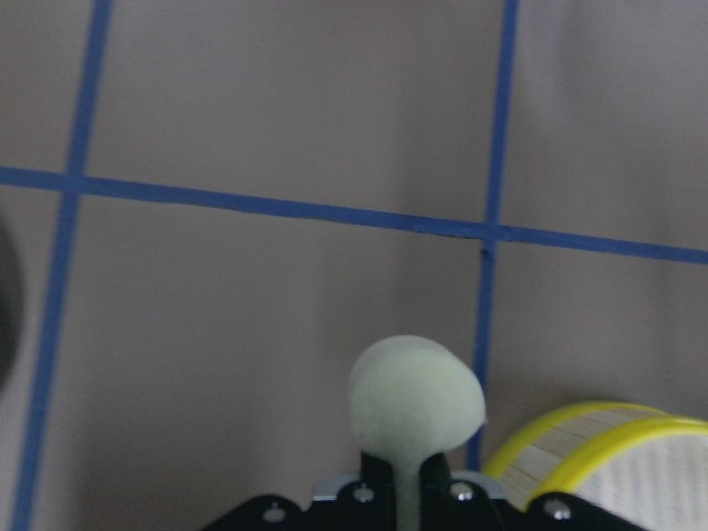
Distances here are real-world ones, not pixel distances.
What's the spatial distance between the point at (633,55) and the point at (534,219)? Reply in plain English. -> Measured in 3D, the distance from the point at (633,55) to the point at (534,219) is 14.2 cm.
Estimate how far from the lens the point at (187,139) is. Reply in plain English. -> The point at (187,139) has a depth from the camera of 28.5 cm.
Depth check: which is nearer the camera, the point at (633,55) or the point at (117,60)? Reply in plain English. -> Looking at the point at (633,55) and the point at (117,60), what sits nearer the lens is the point at (117,60).
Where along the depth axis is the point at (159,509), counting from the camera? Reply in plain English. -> Along the camera's viewing axis, the point at (159,509) is 26.6 cm out.
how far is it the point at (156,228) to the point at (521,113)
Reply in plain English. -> distance from the point at (156,228) to the point at (521,113) is roughly 24.2 cm
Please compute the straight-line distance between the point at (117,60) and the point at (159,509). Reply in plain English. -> As the crow flies, the point at (117,60) to the point at (159,509) is 24.1 cm.
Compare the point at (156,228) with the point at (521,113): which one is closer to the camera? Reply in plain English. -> Of the two, the point at (156,228) and the point at (521,113), the one nearest the camera is the point at (156,228).
